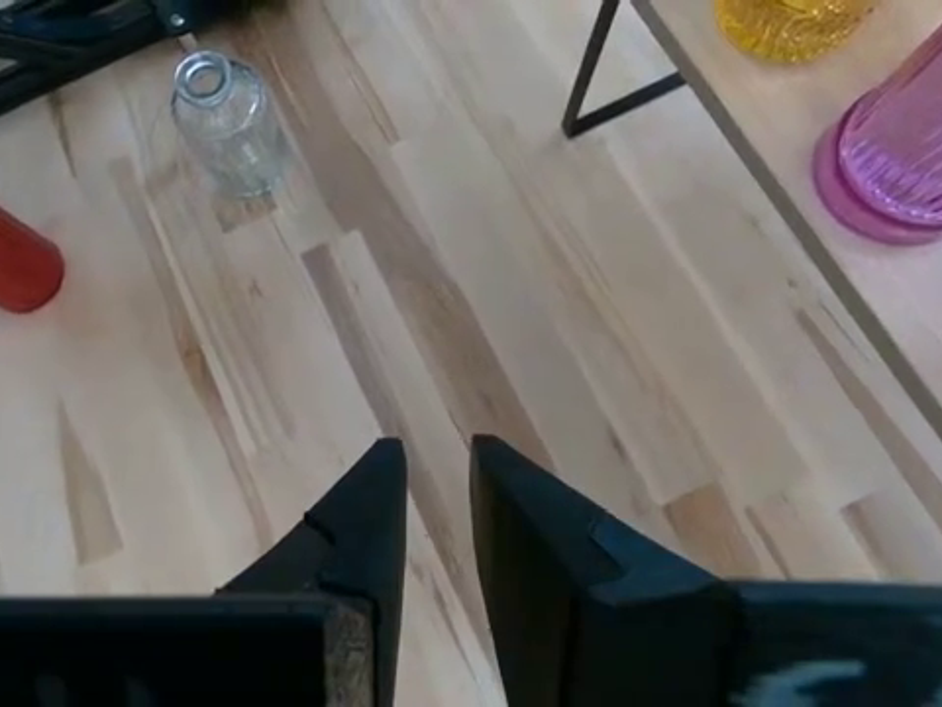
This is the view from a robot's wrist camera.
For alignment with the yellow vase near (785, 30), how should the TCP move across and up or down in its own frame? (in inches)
Right by 6.3 inches, then up by 3.5 inches
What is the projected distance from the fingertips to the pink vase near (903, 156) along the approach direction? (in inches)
6.0 inches
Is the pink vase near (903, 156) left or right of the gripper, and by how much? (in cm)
Right by 18.6 centimetres
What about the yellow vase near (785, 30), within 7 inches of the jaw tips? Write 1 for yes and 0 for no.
0
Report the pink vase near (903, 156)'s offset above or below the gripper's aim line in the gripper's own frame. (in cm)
Up by 4.2 centimetres
